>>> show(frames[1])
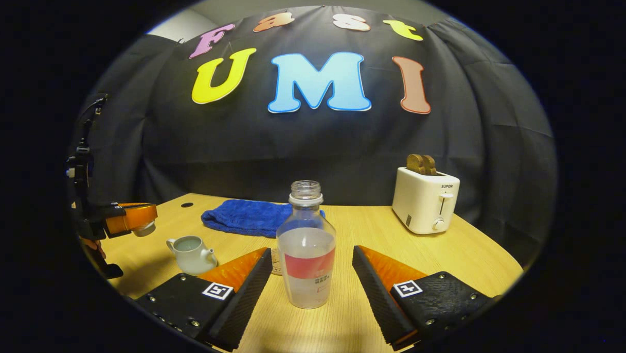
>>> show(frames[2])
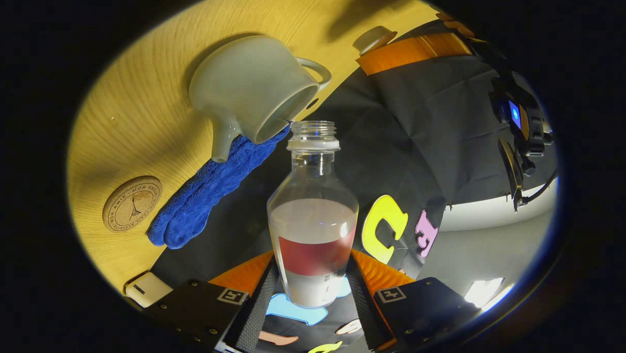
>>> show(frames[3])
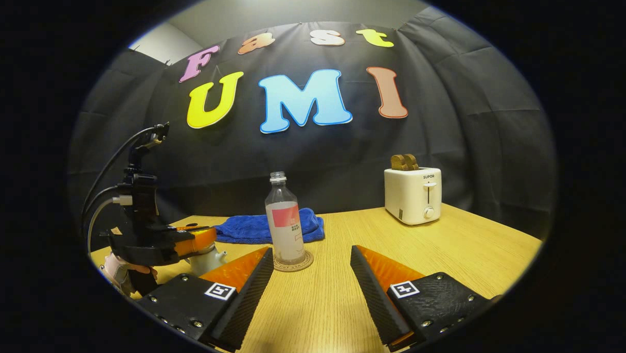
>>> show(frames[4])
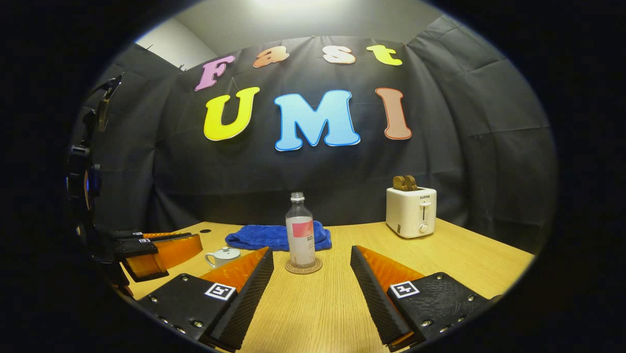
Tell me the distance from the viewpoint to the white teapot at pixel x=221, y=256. about 10.5 in
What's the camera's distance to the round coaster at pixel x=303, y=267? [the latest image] about 13.1 in
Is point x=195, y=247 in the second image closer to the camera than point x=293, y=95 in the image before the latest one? yes
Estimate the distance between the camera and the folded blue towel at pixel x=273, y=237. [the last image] about 19.5 in
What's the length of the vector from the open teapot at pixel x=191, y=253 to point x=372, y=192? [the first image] about 21.9 in
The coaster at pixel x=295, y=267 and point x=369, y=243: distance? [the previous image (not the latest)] about 7.0 in
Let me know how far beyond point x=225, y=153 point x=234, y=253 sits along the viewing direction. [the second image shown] about 12.4 in
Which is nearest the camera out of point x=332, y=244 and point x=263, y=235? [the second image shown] point x=332, y=244
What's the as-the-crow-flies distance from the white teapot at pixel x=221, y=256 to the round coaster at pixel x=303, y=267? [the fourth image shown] about 7.4 in
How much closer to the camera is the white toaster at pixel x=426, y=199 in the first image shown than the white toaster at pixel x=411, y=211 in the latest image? 4.2 in
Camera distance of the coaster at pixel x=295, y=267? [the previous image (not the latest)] about 10.7 in
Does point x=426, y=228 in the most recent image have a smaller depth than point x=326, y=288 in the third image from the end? no
